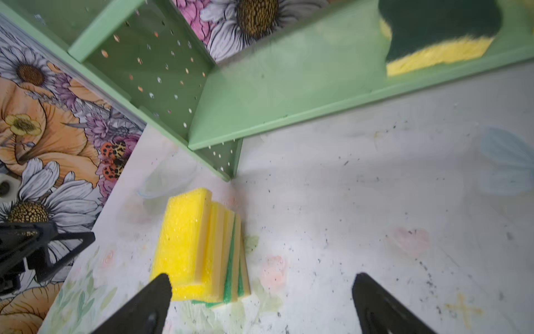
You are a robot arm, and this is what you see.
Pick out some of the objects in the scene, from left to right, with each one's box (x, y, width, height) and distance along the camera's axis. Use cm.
- yellow sponge: [150, 188, 62, 99]; 22.6 cm
- yellow sponge: [172, 202, 54, 101]; 21.9 cm
- green shelf: [189, 0, 345, 149]; 22.1 cm
- yellow sponge: [192, 214, 52, 94]; 25.8 cm
- yellow sponge: [220, 209, 15, 82]; 28.9 cm
- yellow sponge: [231, 214, 10, 88]; 29.4 cm
- yellow sponge: [238, 233, 13, 66]; 26.9 cm
- yellow sponge: [378, 0, 124, 76]; 15.4 cm

